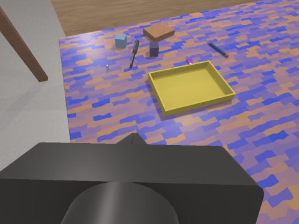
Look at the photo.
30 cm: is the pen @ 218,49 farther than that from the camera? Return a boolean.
true
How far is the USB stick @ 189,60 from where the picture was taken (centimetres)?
Approximately 55.5 cm.
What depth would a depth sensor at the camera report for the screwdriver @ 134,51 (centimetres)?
Its depth is about 56.3 cm.
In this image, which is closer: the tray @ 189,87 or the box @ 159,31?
The tray, I think.
